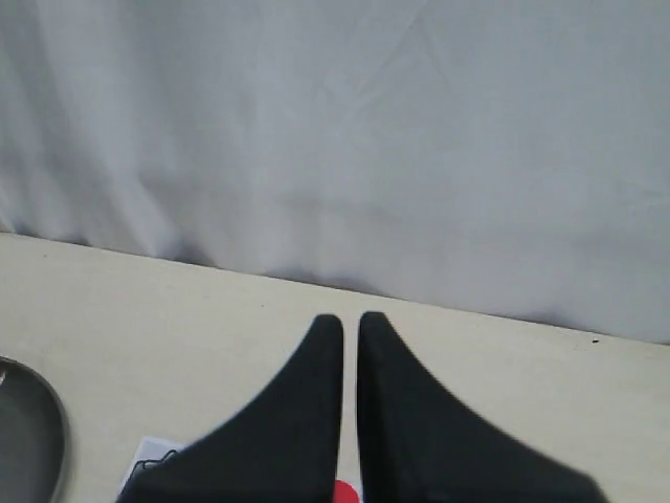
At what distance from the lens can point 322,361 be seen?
92mm

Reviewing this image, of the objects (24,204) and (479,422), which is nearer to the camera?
(479,422)

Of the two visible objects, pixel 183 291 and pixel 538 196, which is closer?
pixel 538 196

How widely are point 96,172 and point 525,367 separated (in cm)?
49.4

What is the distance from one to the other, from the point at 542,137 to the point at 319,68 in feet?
0.642

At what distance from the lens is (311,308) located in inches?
22.43

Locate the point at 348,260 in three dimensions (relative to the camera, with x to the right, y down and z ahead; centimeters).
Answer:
(1.6, 3.3, 57.4)

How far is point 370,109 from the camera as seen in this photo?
449 mm

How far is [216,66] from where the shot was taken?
45.4 cm

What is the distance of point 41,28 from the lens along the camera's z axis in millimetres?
463

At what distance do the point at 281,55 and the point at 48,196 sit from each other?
351mm

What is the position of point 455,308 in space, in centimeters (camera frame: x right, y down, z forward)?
(13.8, 8.8, 58.6)

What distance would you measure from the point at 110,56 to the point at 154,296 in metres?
0.254

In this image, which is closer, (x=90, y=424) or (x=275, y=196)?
(x=90, y=424)

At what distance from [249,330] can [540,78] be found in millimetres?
363

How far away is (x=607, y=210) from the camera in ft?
1.537

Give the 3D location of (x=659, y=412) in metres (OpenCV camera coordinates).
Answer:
(0.303, 0.169, 0.486)

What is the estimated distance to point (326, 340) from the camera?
0.329 feet

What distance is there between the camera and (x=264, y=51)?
1.429 ft

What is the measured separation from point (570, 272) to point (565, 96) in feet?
0.638

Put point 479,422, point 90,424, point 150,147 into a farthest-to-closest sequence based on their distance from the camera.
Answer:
point 150,147 > point 90,424 > point 479,422

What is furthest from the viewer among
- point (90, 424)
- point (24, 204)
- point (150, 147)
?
point (24, 204)

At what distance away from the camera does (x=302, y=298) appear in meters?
0.582
